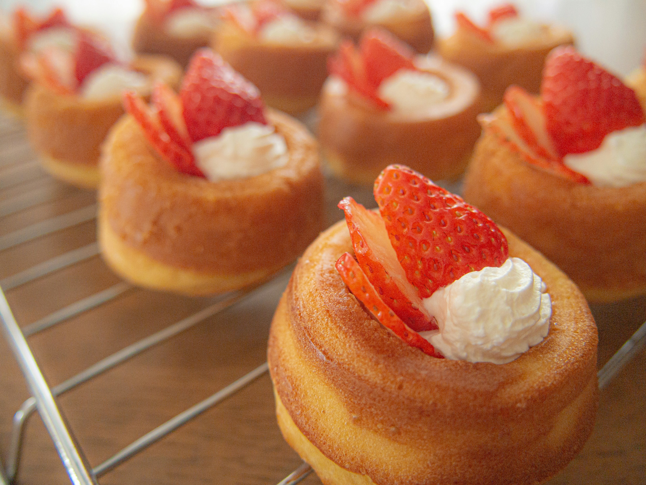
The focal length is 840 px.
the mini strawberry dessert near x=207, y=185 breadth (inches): 2.6
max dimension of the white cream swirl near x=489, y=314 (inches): 1.1
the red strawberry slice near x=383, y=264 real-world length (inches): 1.3
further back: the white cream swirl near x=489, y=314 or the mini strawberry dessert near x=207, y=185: mini strawberry dessert
